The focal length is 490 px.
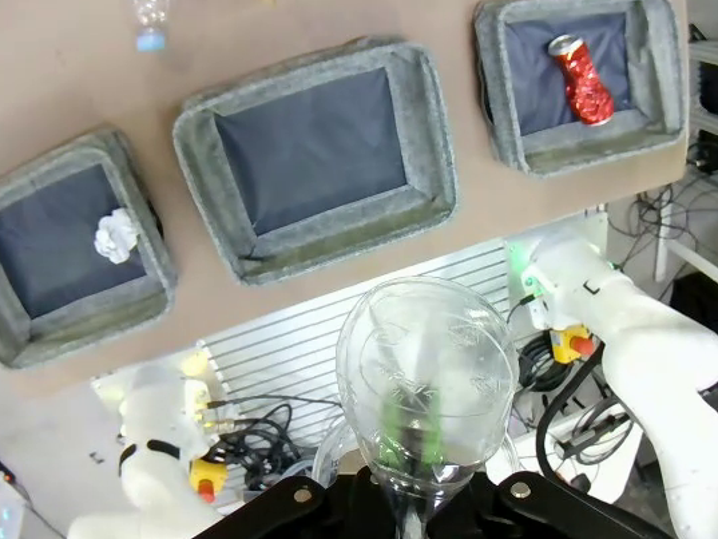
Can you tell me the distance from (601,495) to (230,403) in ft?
3.86

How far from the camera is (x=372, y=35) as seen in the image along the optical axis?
52.5 centimetres

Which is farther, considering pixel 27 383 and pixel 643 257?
pixel 643 257

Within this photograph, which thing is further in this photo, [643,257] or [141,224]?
[643,257]

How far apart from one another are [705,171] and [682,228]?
0.42 m

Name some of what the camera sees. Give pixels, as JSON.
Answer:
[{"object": "clear crushed plastic cup", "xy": [421, 369]}]

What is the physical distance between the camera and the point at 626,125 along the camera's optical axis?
63.2 cm

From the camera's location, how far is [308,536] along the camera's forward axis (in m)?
0.10

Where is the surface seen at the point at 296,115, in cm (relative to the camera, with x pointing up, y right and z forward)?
(18.0, -7.4, 54.8)

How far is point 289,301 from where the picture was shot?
67.1 centimetres

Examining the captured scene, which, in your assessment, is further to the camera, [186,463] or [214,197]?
[186,463]

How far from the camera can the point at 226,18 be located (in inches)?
18.86

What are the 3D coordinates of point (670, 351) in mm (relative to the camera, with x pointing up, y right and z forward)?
(-109, 432, 570)

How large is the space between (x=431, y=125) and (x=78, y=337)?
51.4 centimetres

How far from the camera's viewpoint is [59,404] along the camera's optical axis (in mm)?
1663

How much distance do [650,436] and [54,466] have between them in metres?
2.30

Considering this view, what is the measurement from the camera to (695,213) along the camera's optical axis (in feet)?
6.29

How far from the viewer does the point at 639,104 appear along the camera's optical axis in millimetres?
615
